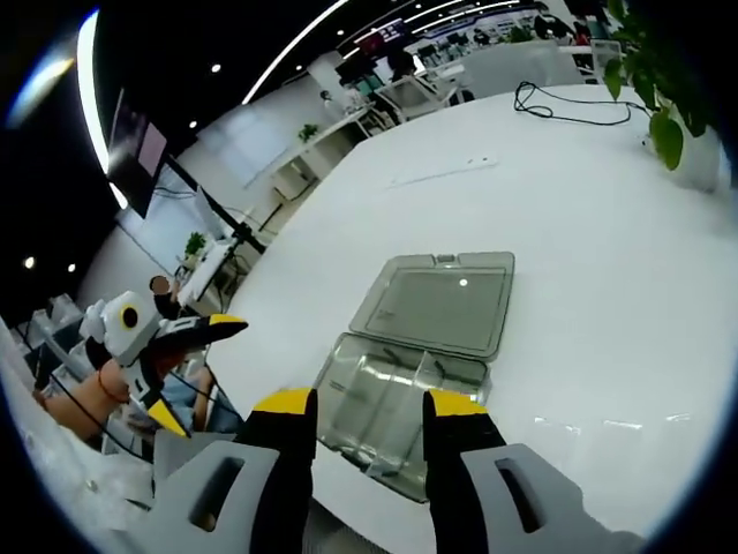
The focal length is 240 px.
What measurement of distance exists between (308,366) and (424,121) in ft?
3.07

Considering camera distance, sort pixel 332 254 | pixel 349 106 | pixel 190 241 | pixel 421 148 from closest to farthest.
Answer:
pixel 332 254
pixel 421 148
pixel 190 241
pixel 349 106

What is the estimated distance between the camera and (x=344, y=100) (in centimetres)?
356.4

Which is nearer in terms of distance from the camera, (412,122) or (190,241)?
(412,122)

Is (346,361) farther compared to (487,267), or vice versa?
(346,361)

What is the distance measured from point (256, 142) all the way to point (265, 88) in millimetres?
1621

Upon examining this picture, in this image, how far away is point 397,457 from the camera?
0.18 m

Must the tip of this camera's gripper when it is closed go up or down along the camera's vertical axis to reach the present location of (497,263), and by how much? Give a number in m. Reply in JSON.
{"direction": "up", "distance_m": 0.081}

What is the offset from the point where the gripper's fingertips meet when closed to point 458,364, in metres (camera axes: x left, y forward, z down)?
(-0.068, 0.057, 0.005)

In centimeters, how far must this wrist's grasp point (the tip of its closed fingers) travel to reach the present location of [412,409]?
10.3

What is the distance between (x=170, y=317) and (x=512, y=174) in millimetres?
3593

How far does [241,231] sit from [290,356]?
2.426ft

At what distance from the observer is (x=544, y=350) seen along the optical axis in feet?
0.55

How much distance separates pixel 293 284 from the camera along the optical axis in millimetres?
510

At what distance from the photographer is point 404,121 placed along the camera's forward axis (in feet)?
5.82

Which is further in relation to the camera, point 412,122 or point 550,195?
point 412,122

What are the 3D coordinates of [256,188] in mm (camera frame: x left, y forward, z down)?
(2319, 4363, -1922)

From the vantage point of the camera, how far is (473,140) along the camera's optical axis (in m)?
0.48

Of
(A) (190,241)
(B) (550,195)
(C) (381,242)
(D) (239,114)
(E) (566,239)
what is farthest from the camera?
(D) (239,114)

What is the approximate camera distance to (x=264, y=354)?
40.7cm

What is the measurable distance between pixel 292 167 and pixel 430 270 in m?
4.85

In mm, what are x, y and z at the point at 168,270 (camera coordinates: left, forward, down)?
(3794, 3461, -224)

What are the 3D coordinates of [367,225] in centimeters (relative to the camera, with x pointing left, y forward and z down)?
(0.5, 48.3, -11.5)

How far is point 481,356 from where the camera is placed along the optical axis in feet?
0.55

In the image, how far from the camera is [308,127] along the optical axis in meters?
3.65

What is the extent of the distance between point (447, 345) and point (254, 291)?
58.3 centimetres

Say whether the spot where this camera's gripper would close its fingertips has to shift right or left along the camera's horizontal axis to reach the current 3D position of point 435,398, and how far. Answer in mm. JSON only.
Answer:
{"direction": "right", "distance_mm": 24}
